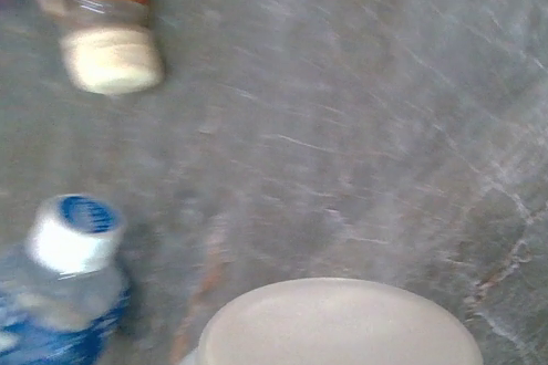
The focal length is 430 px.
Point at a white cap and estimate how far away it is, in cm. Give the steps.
Pixel: (75, 233)
Endpoints: (61, 272), (90, 195)
Size in the image = √((90 − 61)² + (272 − 195)²) = 82 px
Physical size ≈ 3.6 cm
Distance from the camera = focal length × physical size ÷ size in the image = 430 × 3.6 ÷ 82 = 18.9 cm
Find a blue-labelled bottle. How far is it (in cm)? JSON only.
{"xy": [51, 299], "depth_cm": 18.5}
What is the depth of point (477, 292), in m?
0.138
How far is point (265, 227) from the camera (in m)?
0.178
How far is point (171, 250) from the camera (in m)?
0.210
